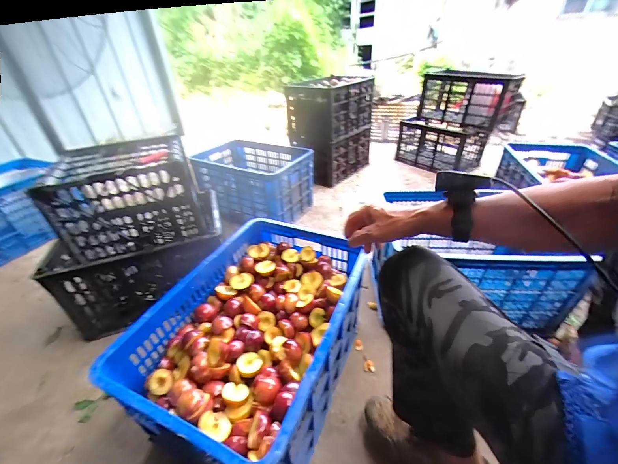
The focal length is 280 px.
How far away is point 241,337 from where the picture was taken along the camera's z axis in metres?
0.63

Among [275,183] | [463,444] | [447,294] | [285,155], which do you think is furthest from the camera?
[285,155]

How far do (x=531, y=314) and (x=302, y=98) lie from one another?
1414 millimetres

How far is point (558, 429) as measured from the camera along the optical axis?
0.29 meters

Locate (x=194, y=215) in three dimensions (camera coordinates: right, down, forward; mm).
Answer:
(-344, -49, 830)

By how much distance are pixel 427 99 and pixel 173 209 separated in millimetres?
1976

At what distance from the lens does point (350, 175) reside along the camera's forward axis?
1921 millimetres

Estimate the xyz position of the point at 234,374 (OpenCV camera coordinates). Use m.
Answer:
(-0.155, 0.294, 0.575)

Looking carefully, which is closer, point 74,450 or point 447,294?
point 447,294

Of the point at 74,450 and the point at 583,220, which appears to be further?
the point at 74,450

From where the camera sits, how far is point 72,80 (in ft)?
5.70

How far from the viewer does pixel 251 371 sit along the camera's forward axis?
0.57m

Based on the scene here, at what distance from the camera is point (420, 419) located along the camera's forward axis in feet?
1.65

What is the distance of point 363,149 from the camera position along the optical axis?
210.3cm

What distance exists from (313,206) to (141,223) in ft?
3.19

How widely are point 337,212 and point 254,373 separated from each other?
1.12 meters

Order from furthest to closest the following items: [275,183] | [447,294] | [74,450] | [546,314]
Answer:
[275,183], [546,314], [74,450], [447,294]

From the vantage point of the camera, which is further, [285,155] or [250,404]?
[285,155]

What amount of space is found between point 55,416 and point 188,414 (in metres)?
0.54

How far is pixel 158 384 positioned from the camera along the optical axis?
1.802 ft

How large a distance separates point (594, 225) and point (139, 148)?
1.05 m

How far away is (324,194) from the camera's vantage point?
1715mm

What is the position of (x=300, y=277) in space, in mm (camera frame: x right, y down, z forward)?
(-24, 127, 773)
